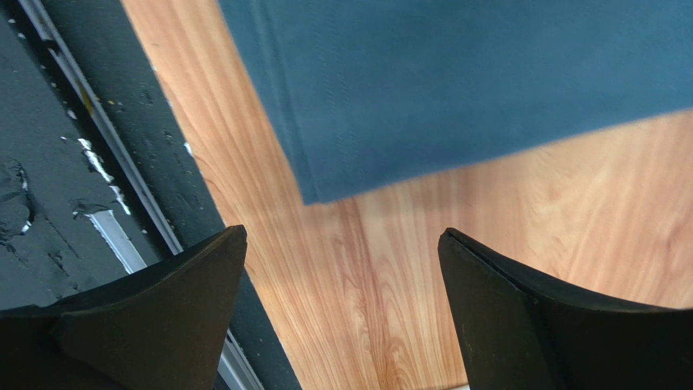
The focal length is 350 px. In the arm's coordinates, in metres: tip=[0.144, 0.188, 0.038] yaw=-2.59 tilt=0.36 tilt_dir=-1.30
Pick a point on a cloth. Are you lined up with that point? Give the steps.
Cloth: at (412, 88)
Going straight down, the gripper lands at: (335, 200)
Error right in the image ~ 0.034 m
Error up in the image ~ 0.053 m
Image right, in the arm's axes = (cos(yaw), sin(yaw)) = (cos(-2.59), sin(-2.59)) = (-0.852, -0.524)
Image up, in the arm's axes = (-sin(yaw), cos(yaw)) = (0.524, -0.852)
Move = error right * image right + error up * image up = 0.034 * (-0.852, -0.524) + 0.053 * (0.524, -0.852) = (-0.001, -0.063) m
Goal = tip + move = (0.144, 0.188) + (-0.001, -0.063) = (0.143, 0.125) m
Length of the move = sqrt((-0.001)**2 + (-0.063)**2) = 0.063 m
Lined up (within 0.02 m)? 0.063 >= 0.02, so no
